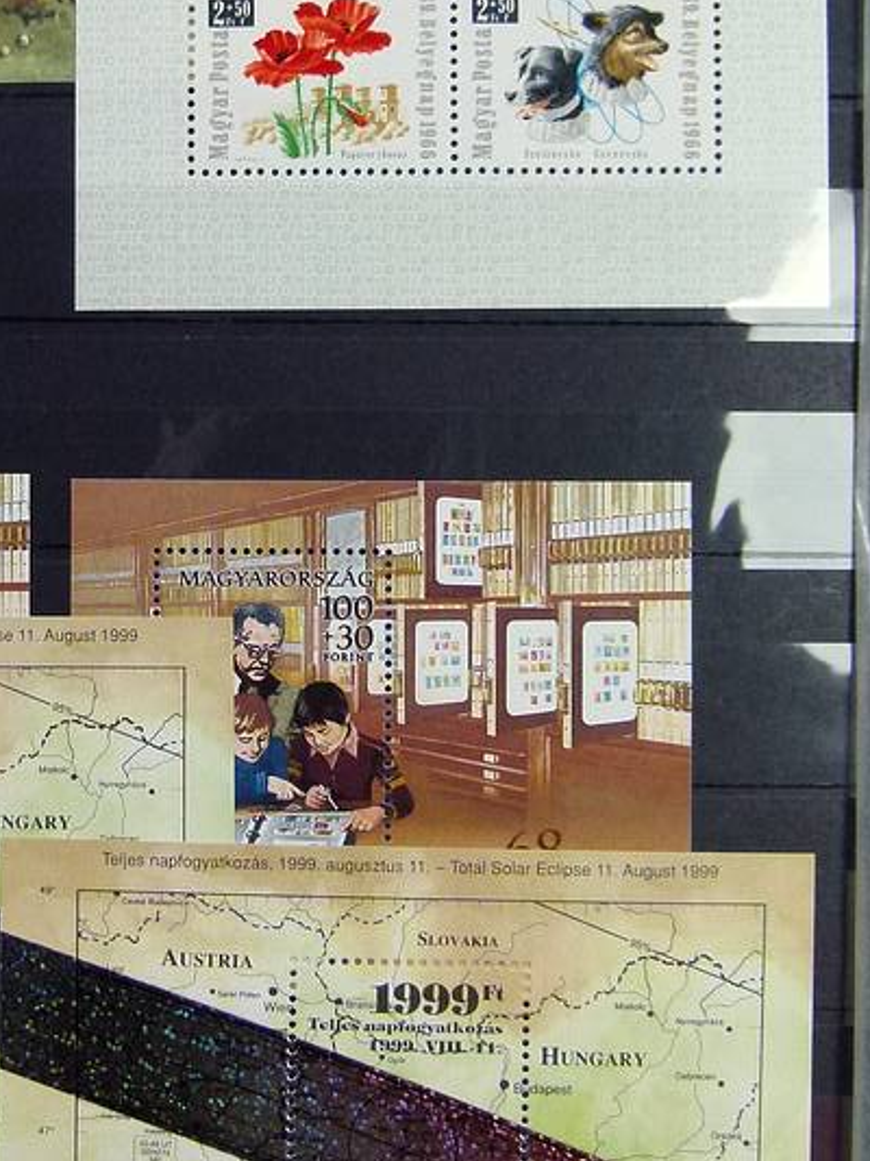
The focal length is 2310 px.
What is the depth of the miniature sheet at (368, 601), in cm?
30.0
